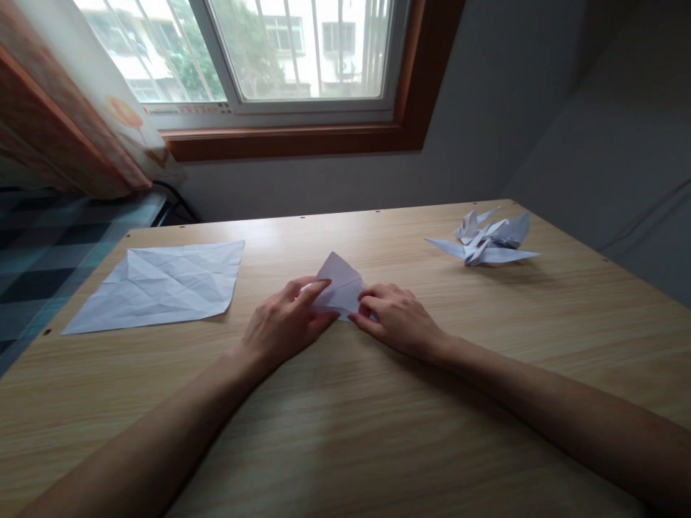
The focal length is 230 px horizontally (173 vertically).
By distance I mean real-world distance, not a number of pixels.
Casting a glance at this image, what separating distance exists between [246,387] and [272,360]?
0.124 feet

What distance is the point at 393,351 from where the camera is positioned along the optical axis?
11.14 inches

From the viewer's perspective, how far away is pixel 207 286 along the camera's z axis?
0.365 m

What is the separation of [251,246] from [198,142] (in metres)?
0.685

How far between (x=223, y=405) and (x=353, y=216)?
0.459 meters

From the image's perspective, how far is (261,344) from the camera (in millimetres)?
246

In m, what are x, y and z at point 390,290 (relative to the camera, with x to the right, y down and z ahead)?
(0.059, 0.056, 0.304)

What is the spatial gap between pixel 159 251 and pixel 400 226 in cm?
47.8

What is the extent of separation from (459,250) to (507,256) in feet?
0.246

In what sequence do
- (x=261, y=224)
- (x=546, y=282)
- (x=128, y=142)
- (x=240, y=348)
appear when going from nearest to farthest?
(x=240, y=348), (x=546, y=282), (x=261, y=224), (x=128, y=142)

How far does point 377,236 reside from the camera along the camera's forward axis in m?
0.474

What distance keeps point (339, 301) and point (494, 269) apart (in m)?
0.277

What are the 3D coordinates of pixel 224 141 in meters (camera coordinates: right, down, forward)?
(-0.427, -0.551, 0.818)

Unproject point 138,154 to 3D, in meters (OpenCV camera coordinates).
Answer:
(-0.653, -0.438, 0.733)

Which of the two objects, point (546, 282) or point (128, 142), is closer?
point (546, 282)

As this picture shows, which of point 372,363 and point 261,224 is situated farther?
point 261,224

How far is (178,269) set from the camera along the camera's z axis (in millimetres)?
393

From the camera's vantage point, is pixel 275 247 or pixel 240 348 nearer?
pixel 240 348

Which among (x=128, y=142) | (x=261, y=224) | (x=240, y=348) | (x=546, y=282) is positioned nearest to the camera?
(x=240, y=348)

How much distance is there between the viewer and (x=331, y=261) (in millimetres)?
304

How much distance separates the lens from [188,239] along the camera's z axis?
0.460 metres

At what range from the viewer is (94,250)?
0.581 meters

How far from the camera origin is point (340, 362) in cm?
27.7
